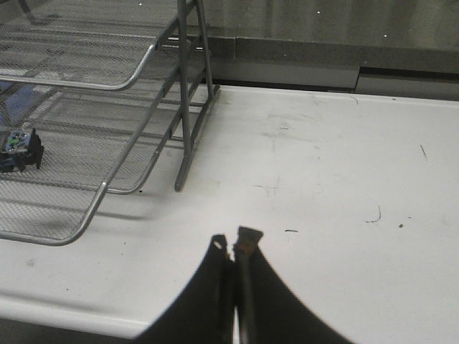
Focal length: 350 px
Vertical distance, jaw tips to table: 22.8 cm
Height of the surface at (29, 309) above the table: 0.0 cm
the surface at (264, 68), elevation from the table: 3.9 cm
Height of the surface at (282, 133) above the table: 0.0 cm
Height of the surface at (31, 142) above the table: 11.4 cm
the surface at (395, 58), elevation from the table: 7.7 cm
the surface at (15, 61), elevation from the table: 15.4 cm
